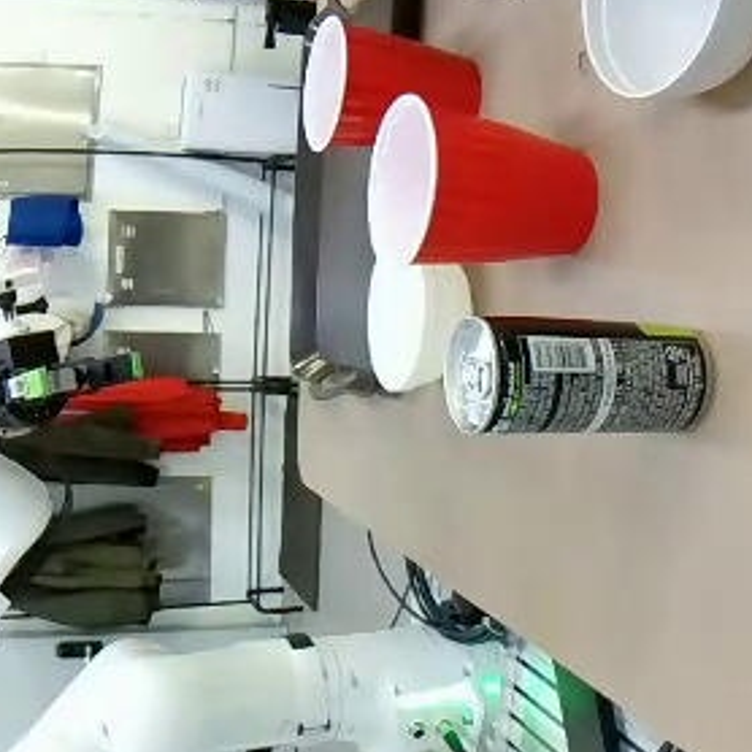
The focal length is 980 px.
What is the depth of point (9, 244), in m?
3.729
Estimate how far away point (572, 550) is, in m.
0.564
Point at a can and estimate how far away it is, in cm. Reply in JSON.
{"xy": [523, 374], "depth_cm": 39.9}
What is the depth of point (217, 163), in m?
4.001
